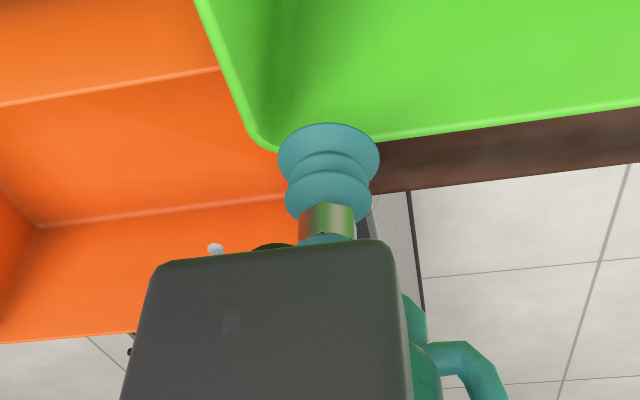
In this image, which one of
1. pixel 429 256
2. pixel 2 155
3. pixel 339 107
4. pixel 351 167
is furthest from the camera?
pixel 429 256

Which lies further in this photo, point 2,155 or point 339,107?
point 2,155

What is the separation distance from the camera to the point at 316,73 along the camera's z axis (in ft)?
0.619

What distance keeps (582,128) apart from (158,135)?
0.872 feet

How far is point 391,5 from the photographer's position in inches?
8.13

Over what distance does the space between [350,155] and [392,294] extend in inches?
2.69

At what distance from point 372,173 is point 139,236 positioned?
0.974 feet

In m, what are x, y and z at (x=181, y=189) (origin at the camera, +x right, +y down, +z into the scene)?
(-0.097, -0.007, 0.389)

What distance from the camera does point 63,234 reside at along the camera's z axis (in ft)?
1.352

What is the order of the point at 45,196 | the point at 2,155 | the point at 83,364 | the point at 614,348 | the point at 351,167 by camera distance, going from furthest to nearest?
the point at 83,364 → the point at 614,348 → the point at 45,196 → the point at 2,155 → the point at 351,167

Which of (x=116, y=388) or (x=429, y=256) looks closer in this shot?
(x=429, y=256)

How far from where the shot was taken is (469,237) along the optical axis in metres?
1.058

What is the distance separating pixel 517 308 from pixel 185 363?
1304 millimetres

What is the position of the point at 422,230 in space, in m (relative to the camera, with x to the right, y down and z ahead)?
(0.194, 0.058, 1.044)

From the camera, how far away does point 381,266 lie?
0.210 feet

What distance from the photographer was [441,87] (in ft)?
0.560

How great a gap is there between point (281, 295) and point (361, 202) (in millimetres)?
63

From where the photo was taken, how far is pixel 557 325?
1.315m

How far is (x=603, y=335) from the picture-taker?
1349mm

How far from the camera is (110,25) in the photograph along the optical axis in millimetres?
229

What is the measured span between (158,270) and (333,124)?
6.5 cm

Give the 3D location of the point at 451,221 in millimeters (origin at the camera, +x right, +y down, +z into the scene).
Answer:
(243, 40, 1022)

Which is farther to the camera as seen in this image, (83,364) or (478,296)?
(83,364)
